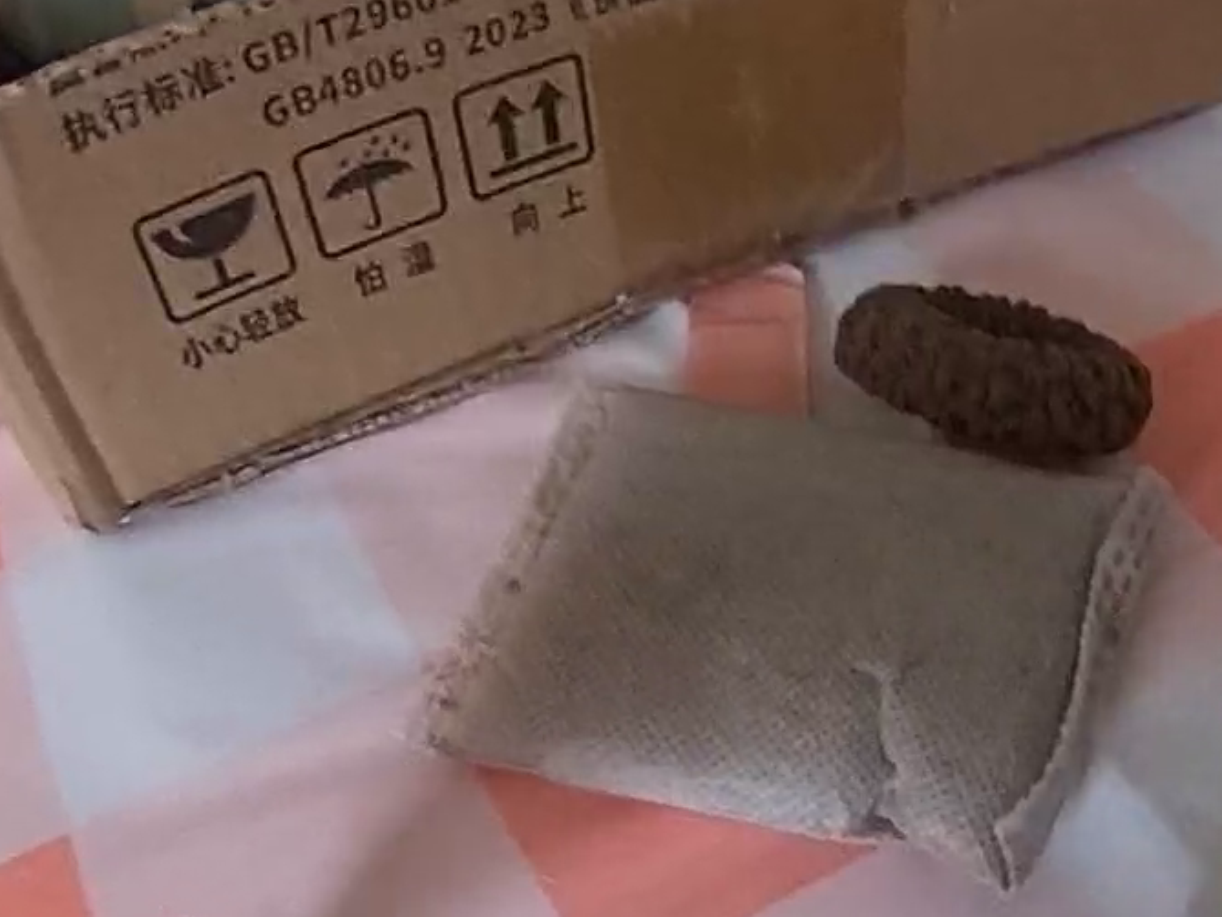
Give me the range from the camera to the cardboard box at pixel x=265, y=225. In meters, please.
0.181 meters from the camera.

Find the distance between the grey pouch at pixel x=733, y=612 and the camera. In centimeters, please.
Around 17.3 centimeters.

